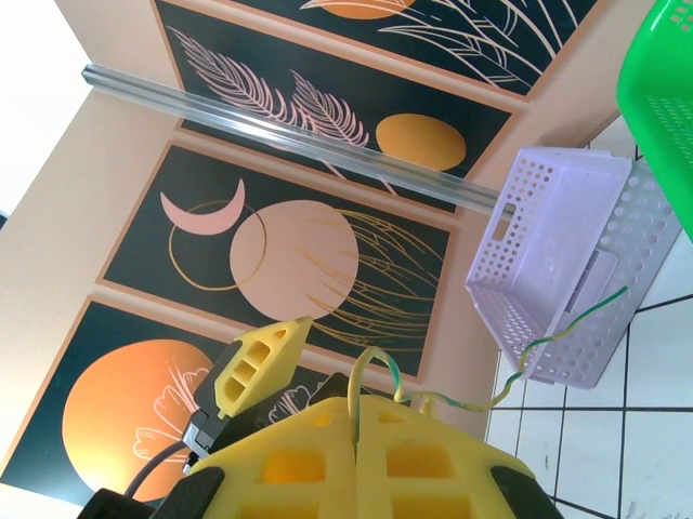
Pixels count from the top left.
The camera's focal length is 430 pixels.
Q: Length of the straight line joining the surface at (197,164) and the surface at (76,177)?
A: 0.234 m
Q: What's the camera depth reading for the surface at (295,277)?
A: 0.827 m
Q: what depth is the surface at (330,44) at
A: 0.667 m
Q: As seen in the photo, which lies farther from the camera: the surface at (69,48) or the surface at (558,227)?
A: the surface at (69,48)
Q: Let me know the depth of the surface at (197,164).
A: 0.873 m
